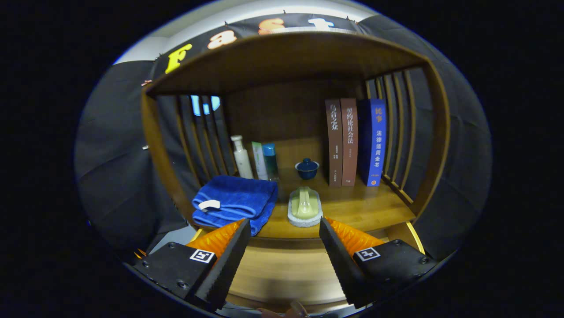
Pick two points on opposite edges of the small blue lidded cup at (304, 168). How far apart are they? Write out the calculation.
Actual span ≈ 6.8 cm
Opposite edges: (296, 164), (316, 174)
Span in pixels = √((316 - 296)² + (174 - 164)²) = 22 px
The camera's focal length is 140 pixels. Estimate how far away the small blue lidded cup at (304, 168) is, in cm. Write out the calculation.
Distance from the camera = focal length · actual span / span in pixels = 140 · 6.8 / 22 = 43.3 cm
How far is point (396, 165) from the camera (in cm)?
29.4
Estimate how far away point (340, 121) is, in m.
0.310
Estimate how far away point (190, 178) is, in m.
1.022
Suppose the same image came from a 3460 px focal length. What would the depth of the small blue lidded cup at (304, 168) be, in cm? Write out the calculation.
Distance from the camera = focal length · actual span / span in pixels = 3460 · 6.8 / 22 = 1069.5 cm
